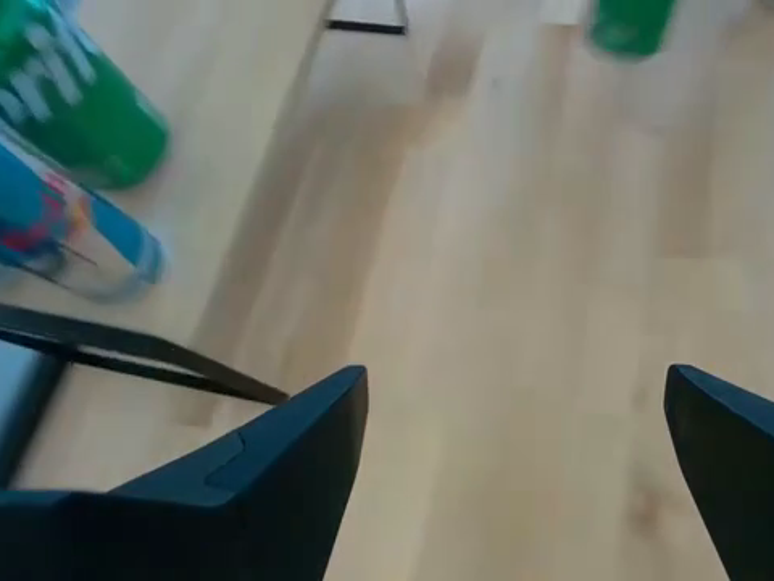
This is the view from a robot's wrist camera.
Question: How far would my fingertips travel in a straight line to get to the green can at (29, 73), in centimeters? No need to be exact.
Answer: The distance separating the green can at (29, 73) from the fingertips is 29 cm.

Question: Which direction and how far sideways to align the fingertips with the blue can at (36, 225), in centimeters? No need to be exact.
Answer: In the left-right direction, the blue can at (36, 225) is displaced from the claw by 20 cm left.

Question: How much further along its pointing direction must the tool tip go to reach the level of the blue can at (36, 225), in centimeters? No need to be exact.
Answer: To be level with the blue can at (36, 225), the gripper must still advance 13 cm.

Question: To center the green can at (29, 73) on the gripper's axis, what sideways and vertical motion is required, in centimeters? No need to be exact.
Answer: The sideways and vertical offset from the gripper's axis to the green can at (29, 73) is 22 cm left and 7 cm up.

